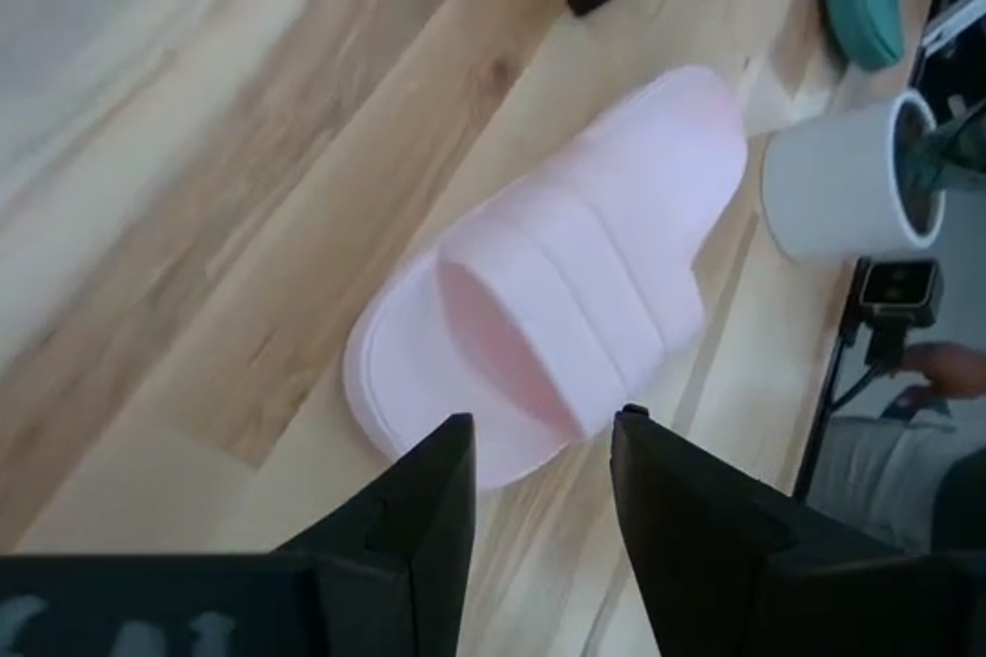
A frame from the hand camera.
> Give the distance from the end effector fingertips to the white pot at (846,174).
335 mm
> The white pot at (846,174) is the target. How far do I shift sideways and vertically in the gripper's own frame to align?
204 mm to the right, then 26 mm up
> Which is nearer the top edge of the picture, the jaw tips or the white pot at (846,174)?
the white pot at (846,174)
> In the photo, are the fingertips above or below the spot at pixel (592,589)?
above
